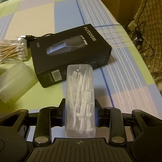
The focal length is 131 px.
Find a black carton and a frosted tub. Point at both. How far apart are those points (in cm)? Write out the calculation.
Black carton: at (71, 51), depth ≈ 20.8 cm
Frosted tub: at (13, 79), depth ≈ 20.9 cm
Gap across the image ≈ 11.3 cm
Depth gap = 20.9 − 20.8 = 0.1 cm
Total distance = √(gap across the image² + depth gap²) = √(11.3² + 0.1²) = 11.3 cm
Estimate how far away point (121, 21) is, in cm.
87.1
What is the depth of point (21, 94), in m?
0.22
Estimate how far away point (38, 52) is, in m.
0.21
